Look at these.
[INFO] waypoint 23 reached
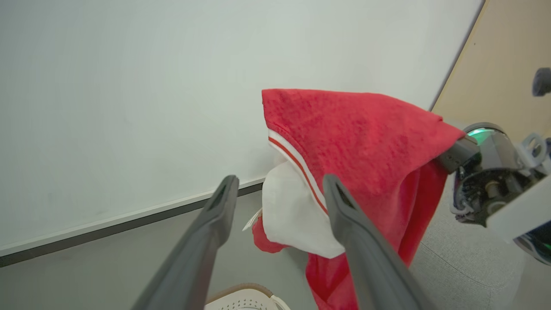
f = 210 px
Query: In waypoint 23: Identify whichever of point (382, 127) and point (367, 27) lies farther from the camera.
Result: point (367, 27)
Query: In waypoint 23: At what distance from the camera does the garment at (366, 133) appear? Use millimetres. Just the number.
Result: 173
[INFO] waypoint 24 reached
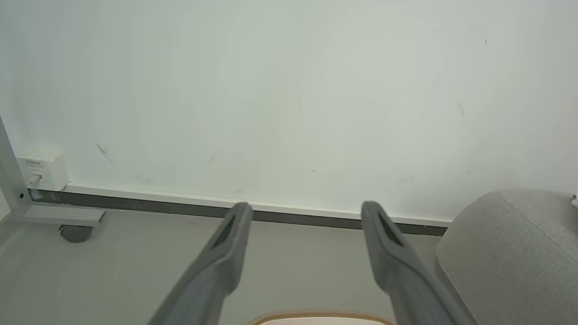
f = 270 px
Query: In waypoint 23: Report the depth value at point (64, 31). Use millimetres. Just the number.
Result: 389
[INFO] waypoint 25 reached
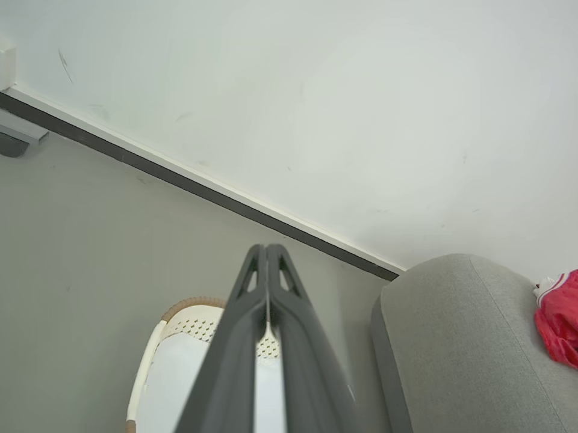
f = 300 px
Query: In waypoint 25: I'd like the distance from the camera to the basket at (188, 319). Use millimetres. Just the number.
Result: 429
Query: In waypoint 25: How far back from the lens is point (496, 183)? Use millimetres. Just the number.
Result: 796
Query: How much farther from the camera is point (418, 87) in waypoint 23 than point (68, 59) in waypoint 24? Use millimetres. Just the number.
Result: 665
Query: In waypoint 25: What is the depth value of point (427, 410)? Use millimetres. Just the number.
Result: 518
